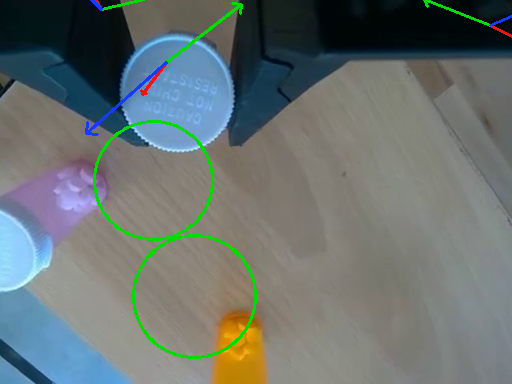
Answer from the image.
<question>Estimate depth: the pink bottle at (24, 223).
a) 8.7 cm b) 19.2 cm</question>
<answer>a</answer>
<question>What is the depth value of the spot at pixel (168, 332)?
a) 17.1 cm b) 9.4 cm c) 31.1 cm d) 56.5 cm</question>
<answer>a</answer>
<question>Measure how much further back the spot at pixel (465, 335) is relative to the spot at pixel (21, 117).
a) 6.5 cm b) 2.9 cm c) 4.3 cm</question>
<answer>c</answer>
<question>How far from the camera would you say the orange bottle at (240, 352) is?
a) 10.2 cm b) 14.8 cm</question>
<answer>b</answer>
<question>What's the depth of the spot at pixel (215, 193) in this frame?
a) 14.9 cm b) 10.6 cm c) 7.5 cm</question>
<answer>a</answer>
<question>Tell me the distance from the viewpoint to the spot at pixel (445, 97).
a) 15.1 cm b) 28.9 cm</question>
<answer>b</answer>
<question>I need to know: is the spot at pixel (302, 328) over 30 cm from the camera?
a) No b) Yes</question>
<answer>a</answer>
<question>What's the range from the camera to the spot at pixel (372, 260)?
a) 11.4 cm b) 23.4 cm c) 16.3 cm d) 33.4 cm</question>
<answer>c</answer>
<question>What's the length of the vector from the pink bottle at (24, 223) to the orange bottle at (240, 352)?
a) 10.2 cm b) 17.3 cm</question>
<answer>a</answer>
